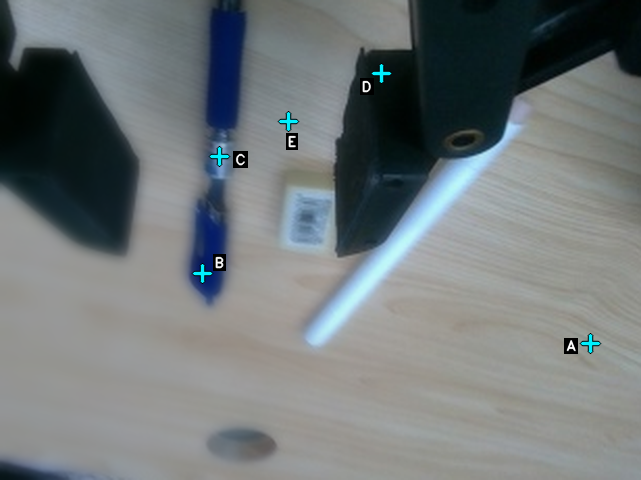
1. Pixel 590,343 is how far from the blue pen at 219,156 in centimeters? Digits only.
23.0
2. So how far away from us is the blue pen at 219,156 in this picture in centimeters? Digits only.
16.5
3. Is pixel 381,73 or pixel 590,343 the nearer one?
pixel 381,73
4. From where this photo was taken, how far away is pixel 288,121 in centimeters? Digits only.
17.0
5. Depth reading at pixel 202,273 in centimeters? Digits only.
20.0
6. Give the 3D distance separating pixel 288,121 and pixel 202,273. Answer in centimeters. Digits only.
7.8
